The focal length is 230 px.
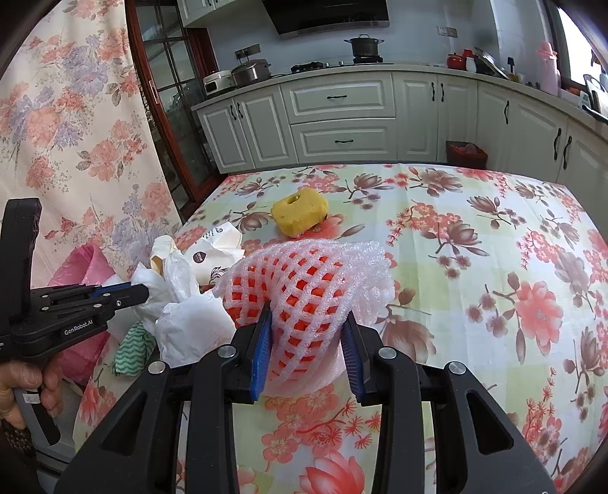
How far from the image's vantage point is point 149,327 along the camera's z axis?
0.189 meters

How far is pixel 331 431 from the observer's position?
134 millimetres

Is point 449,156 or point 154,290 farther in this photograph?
point 449,156

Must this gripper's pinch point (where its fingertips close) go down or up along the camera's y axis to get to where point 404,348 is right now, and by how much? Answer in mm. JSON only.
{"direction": "down", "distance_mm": 44}

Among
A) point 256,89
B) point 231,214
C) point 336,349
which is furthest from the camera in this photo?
point 256,89

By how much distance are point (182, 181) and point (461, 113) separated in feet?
7.354

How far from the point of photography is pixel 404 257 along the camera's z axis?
23.6cm

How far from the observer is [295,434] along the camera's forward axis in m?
0.137

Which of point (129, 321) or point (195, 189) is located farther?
point (195, 189)

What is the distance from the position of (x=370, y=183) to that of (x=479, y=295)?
240 mm

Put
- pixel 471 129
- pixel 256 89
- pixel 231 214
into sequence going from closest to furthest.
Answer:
pixel 231 214 → pixel 471 129 → pixel 256 89

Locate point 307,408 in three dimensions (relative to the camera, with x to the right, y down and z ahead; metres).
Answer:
(0.002, 0.121, 0.152)

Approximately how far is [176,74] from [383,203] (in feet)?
7.408

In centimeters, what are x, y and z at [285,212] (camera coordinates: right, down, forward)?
(-2.5, -4.9, 29.0)

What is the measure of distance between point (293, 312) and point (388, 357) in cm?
4.3

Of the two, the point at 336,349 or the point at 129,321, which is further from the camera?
the point at 129,321

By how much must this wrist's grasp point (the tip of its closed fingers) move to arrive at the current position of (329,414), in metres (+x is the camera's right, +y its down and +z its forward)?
(0.017, 0.086, 0.015)

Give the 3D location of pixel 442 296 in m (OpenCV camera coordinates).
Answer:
(0.130, 0.043, 0.193)

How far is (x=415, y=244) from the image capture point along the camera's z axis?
24.5 centimetres

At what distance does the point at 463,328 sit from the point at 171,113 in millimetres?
2285

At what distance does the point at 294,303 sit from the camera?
0.324 feet

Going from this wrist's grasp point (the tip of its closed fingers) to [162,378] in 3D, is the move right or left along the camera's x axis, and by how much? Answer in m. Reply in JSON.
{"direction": "left", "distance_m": 0.046}

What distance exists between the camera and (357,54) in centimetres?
119.8

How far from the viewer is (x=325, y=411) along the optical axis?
0.483ft

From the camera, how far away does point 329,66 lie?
1.185 m

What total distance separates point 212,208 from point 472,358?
0.445m

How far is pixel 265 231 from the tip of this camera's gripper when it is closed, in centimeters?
20.9
